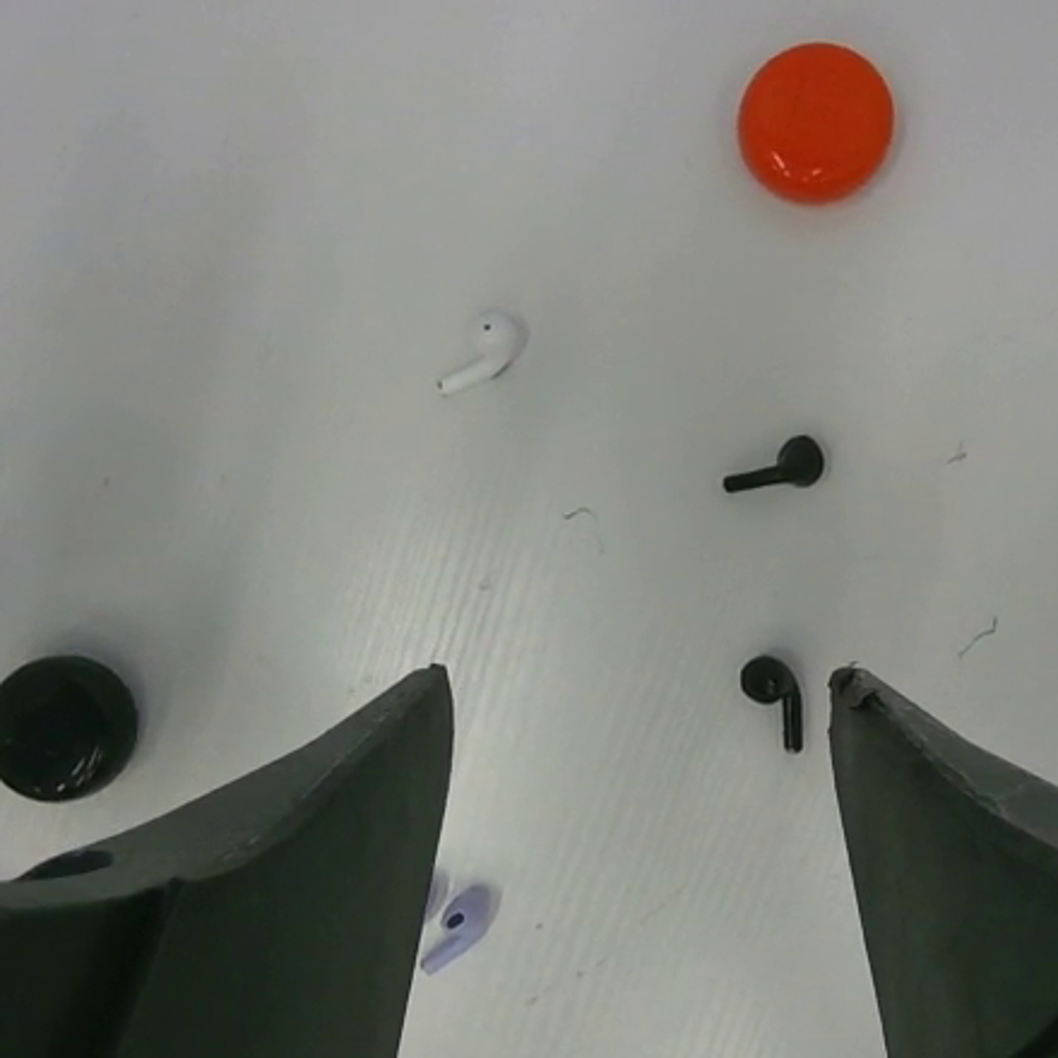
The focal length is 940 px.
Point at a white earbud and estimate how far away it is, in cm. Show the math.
Position in the image: (498, 337)
Edges: (467, 387), (509, 318)
Size in pixels = √((509 - 467)² + (387 - 318)²) = 81 px
Physical size ≈ 2.7 cm
Depth = focal length × physical size / size in pixels = 940 × 2.7 / 81 = 31.3 cm
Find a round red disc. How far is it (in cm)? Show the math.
Position in the image: (813, 119)
Edges: (739, 123), (893, 123)
Size in pixels = 893 - 739 = 154 px
Physical size ≈ 4.8 cm
Depth = focal length × physical size / size in pixels = 940 × 4.8 / 154 = 29.3 cm
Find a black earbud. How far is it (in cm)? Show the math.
Position in the image: (773, 684)
Edges: (751, 660), (802, 727)
Size in pixels = √((802 - 751)² + (727 - 660)²) = 84 px
Physical size ≈ 2.7 cm
Depth = focal length × physical size / size in pixels = 940 × 2.7 / 84 = 30.2 cm
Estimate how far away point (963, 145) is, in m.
0.304
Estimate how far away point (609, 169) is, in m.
0.313
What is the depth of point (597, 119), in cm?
31.3
